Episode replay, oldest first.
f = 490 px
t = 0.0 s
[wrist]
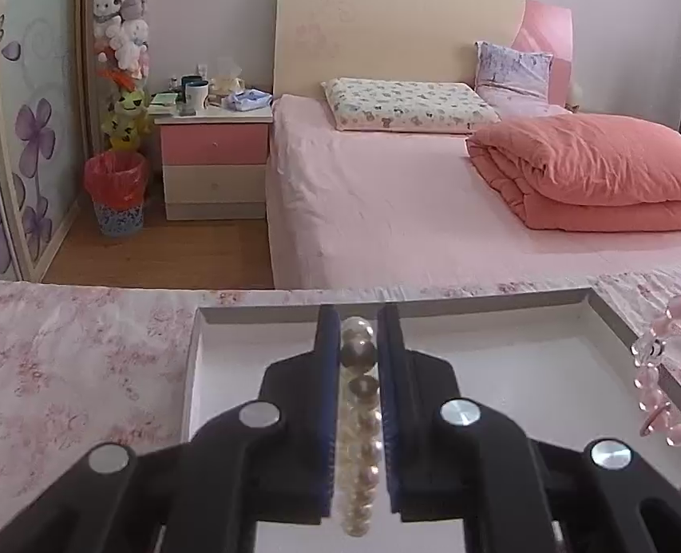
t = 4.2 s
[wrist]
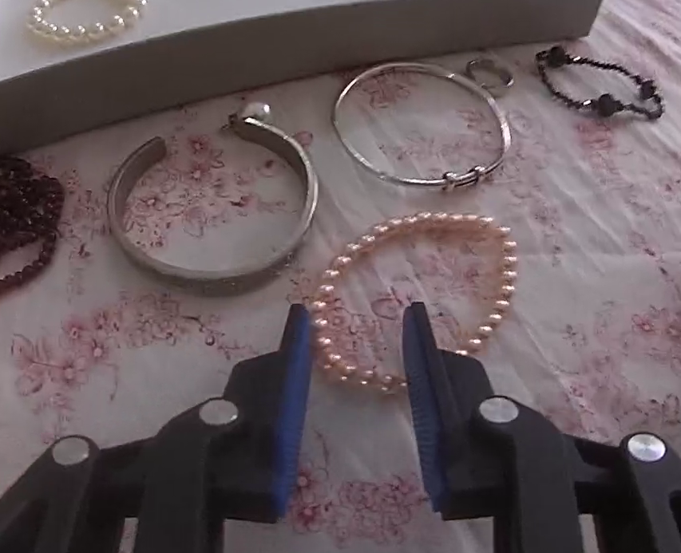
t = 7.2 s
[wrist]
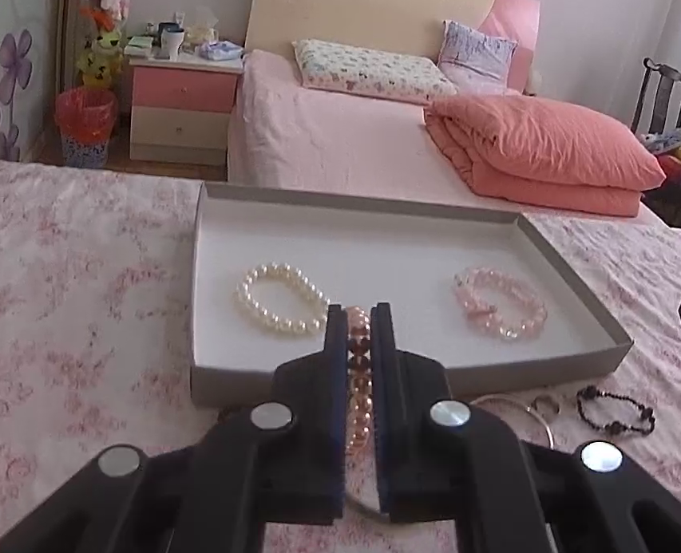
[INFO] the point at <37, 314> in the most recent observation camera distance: 28.6 centimetres
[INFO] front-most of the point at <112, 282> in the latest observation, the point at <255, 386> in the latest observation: The point at <255, 386> in the latest observation
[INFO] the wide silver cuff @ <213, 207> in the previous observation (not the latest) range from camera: 15.3 centimetres
